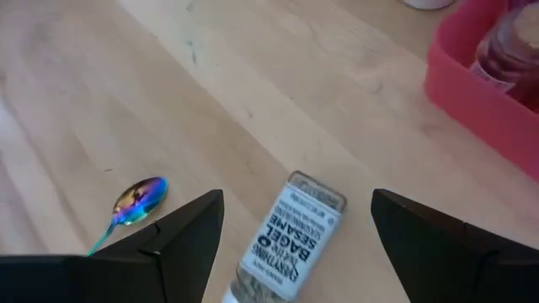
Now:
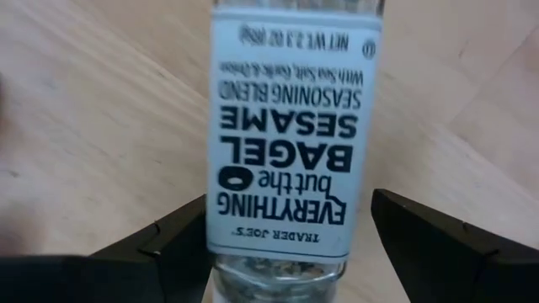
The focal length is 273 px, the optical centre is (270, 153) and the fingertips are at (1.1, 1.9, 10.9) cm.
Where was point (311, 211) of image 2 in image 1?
[284, 269]
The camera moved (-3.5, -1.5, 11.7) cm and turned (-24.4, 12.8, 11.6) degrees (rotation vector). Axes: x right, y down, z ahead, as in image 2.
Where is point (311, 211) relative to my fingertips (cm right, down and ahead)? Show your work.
In image 1: (284, 269)
Lens distortion: small
Without the rotation = (284, 269) rotated by (24.4, -12.8, -11.6) degrees = (234, 148)
Disparity in x = 234 - 311 = -77 px
Pixels from centre = 234 - 270 = -36 px
Depth = (focal length * move right - pixels from centre * move ahead) / disparity = (273 * (-3.5) - (-36) * 11.7) / (-77) = (-955.5 - (-421.2)) / (-77) = -534.3 / (-77) = 6.9 cm
Right of the camera = (x - centre x) * depth / focal length = (311 - 270) * 6.9 / 273 = 1.0 cm
Down from the camera = (y - centre y) * depth / focal length = (211 - 153) * 6.9 / 273 = 1.5 cm
From the fingertips = (right, down, depth) - fingertips = (1.0, 1.5, 6.9) - (1.1, 1.9, 10.9) = (-0.1, -0.4, -4.0) cm
Between the fingers? maybe
